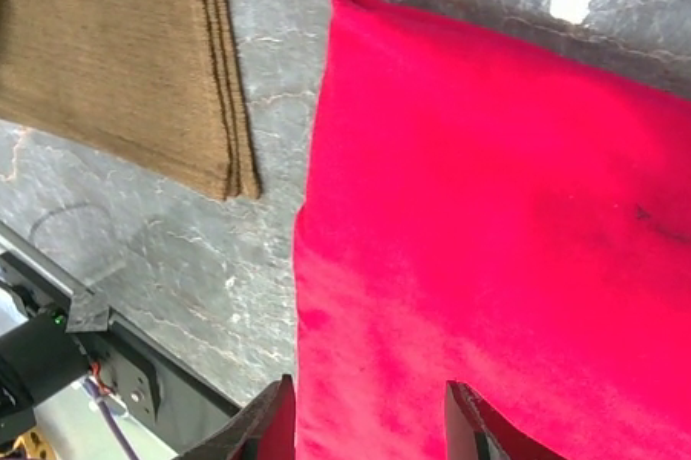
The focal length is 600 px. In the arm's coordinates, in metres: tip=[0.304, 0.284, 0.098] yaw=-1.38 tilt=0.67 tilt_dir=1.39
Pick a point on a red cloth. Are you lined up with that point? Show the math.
Red cloth: pixel (535, 229)
Spot straight below the gripper: (480, 287)
Offset right in the picture ≈ 0.013 m
Offset up in the picture ≈ 0.024 m
Picture right, in the arm's axes = (cos(yaw), sin(yaw)) = (cos(-1.38), sin(-1.38)) = (0.190, -0.982)
Picture up, in the arm's axes = (-sin(yaw), cos(yaw)) = (0.982, 0.190)
Move = offset right × picture right + offset up × picture up = 0.013 × (0.190, -0.982) + 0.024 × (0.982, 0.190) = (0.026, -0.008) m
New position = tip + move = (0.304, 0.284) + (0.026, -0.008) = (0.330, 0.276) m
Length of the move = √(0.026² + (-0.008)²) = 0.027 m
Lined up (within 0.02 m)? 0.027 ≥ 0.02, so no
